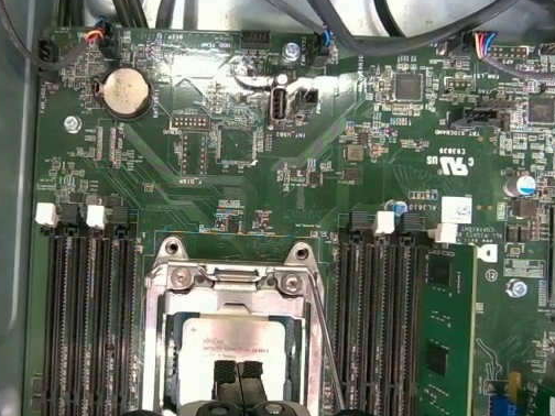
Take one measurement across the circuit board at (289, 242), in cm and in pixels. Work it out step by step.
Real size ≈ 22.4 cm
Opposite edges: (32, 242), (551, 243)
Size in the image = √((551 − 32)² + (243 − 242)²) = 519 px
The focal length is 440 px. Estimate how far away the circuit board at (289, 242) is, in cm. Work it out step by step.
Depth = focal length × real size ÷ size in the image = 440 × 22.4 ÷ 519 = 19.0 cm
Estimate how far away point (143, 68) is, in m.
0.19
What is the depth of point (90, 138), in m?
0.19
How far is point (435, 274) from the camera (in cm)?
17.2
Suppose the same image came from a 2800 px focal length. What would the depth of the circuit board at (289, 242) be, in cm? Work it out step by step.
Depth = focal length × real size ÷ size in the image = 2800 × 22.4 ÷ 519 = 120.8 cm
